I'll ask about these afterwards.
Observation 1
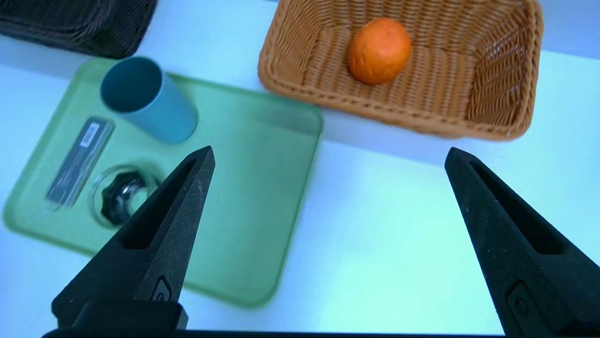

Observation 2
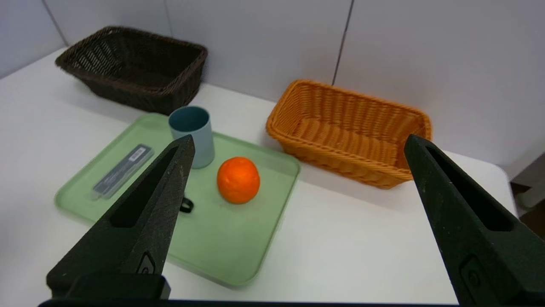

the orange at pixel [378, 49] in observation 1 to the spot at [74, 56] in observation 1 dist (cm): 46.4
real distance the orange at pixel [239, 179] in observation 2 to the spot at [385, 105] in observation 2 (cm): 34.0
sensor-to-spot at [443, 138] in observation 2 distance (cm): 59.1
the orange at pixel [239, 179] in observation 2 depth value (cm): 44.0
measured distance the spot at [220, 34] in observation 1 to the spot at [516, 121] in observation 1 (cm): 41.0
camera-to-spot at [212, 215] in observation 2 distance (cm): 47.0
